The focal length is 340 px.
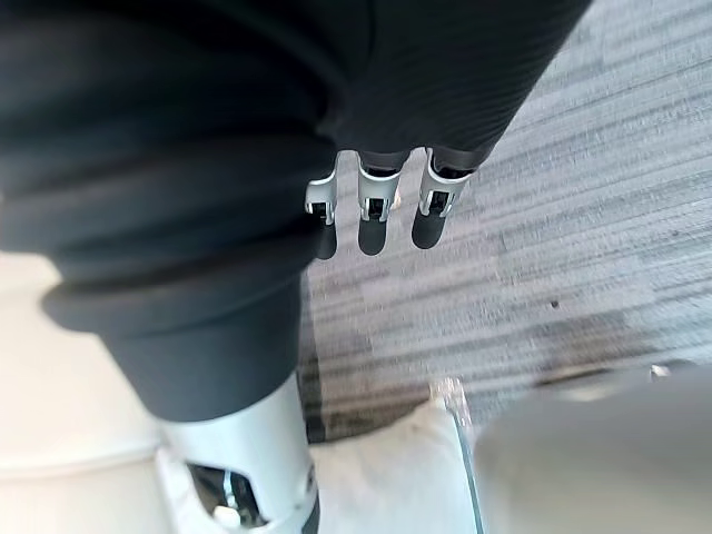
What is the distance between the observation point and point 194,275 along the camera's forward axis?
52mm

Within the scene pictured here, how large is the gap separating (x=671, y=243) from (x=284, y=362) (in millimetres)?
597

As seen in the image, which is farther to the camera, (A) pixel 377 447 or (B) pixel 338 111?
(A) pixel 377 447

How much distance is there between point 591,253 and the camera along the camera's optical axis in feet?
1.590

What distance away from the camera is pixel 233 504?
6.8 centimetres

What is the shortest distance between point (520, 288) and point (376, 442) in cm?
30.7

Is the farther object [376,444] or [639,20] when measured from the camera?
[639,20]

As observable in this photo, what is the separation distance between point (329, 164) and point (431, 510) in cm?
45.8

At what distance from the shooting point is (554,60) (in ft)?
1.802

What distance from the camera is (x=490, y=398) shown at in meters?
0.496

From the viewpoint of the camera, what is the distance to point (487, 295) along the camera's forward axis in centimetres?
52.3

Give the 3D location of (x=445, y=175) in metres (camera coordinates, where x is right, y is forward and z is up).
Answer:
(0.041, 0.141, 0.045)

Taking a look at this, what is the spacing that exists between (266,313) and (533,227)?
1.807 feet

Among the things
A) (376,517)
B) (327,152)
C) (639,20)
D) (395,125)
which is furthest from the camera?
(639,20)

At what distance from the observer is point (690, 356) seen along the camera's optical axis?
16.78 inches

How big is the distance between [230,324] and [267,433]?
0.026 m

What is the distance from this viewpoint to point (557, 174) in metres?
0.517

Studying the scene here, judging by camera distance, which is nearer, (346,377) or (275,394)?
(275,394)

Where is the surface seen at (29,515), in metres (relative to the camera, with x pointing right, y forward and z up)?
(-0.270, 0.275, -0.199)

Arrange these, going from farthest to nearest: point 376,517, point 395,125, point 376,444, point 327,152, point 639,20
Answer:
point 639,20, point 376,444, point 376,517, point 395,125, point 327,152

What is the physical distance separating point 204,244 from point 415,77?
0.053m

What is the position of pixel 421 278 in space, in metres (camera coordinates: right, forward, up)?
(0.123, 0.565, 0.004)

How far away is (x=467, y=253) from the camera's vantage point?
544 mm
